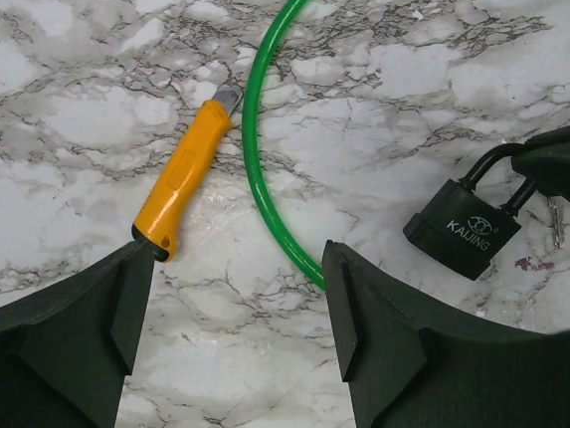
Input: In image terms, which way, right or left, should the gripper shift to go from the yellow utility knife @ [157, 221] over to the black padlock @ [458, 229]?
A. left
B. right
Output: B. right
Input: After the wrist spins the camera half a turn around its viewing axis, where would the yellow utility knife @ [157, 221] be relative to the black padlock @ [458, 229]: right or left?
A. left
B. right
Output: B. right
